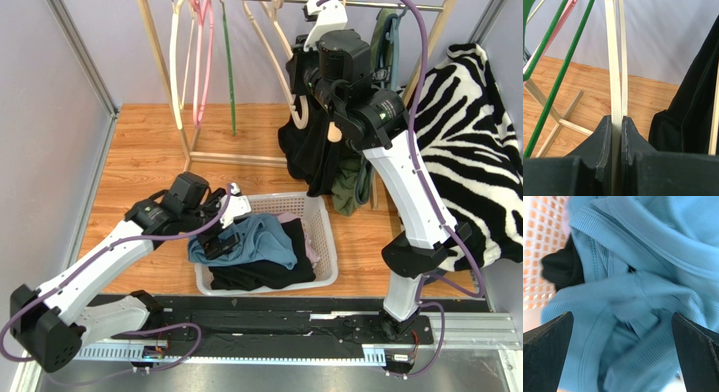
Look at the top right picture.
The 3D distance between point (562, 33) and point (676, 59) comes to 40 cm.
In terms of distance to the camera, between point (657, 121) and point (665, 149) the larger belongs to point (657, 121).
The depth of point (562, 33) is 70 cm.
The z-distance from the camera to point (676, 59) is 61 cm.
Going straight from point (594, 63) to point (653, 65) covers 24 cm.
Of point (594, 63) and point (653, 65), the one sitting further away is point (594, 63).
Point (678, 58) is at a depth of 61 cm.
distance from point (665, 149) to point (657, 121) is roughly 13 cm
